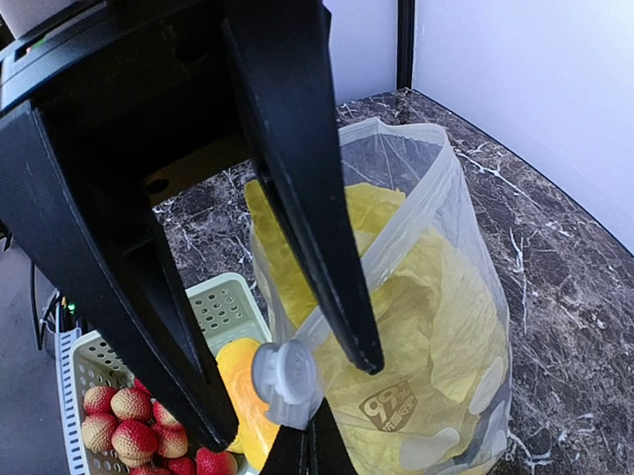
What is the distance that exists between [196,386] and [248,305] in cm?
28.5

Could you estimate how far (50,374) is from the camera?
1.125ft

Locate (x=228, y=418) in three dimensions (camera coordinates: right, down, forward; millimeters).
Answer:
(-18, 41, 69)

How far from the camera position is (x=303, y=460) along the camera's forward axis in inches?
2.55

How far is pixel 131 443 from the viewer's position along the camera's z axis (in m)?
0.210

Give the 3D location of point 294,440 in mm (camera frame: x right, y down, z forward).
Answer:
(-3, 47, 69)

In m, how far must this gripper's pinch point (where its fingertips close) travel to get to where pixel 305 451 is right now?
0.025

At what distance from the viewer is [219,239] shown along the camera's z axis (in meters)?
0.477

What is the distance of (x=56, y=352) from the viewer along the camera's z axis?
0.364m

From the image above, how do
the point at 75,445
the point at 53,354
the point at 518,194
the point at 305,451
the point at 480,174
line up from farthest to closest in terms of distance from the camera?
the point at 480,174 > the point at 518,194 > the point at 53,354 > the point at 75,445 > the point at 305,451

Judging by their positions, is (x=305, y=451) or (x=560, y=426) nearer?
(x=305, y=451)

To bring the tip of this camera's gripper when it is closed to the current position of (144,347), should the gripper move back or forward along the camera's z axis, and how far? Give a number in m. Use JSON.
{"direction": "back", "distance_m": 0.041}

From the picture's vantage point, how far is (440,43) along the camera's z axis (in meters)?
0.635

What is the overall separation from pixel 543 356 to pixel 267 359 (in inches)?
14.99

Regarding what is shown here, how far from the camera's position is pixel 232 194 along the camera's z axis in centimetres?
54.3

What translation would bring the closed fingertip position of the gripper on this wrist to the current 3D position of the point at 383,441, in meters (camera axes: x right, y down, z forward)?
(0.027, 0.021, 0.012)

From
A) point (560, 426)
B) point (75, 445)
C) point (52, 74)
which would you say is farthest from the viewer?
point (75, 445)

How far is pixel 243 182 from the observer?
0.561 meters

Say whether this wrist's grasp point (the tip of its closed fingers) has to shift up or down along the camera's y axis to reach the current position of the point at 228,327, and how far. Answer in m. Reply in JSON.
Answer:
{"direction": "down", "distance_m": 0.049}

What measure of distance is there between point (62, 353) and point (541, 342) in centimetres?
61.1

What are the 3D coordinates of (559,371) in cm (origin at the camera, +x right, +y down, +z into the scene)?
(28.7, 15.2, 29.4)

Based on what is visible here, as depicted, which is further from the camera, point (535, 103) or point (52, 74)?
point (535, 103)

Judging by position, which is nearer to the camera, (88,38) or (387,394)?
(88,38)

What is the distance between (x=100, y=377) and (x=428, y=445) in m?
0.343

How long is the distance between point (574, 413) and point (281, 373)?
38.6 cm

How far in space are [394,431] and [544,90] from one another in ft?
2.016

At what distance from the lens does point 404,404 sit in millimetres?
105
